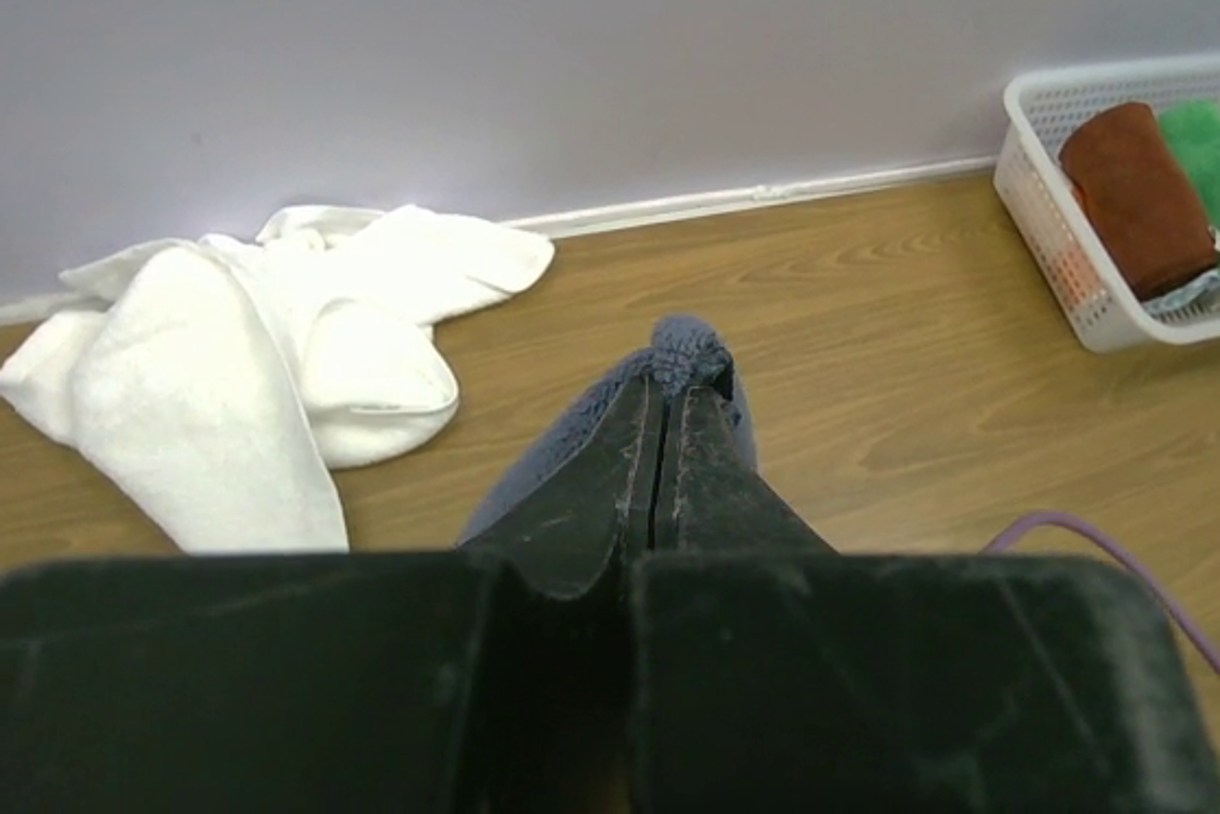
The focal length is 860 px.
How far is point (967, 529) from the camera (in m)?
0.629
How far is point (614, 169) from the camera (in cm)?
65.9
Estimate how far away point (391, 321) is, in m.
0.572
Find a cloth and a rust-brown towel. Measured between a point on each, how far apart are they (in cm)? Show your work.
Cloth: pixel (214, 372), depth ≈ 51.4 cm
Rust-brown towel: pixel (1142, 204), depth ≈ 67.6 cm
Difference in the image plane ≈ 65.7 cm
Depth difference = 67.6 - 51.4 = 16.2 cm
Total distance = √(difference in the image plane² + depth difference²) = √(65.7² + 16.2²) = 67.7 cm
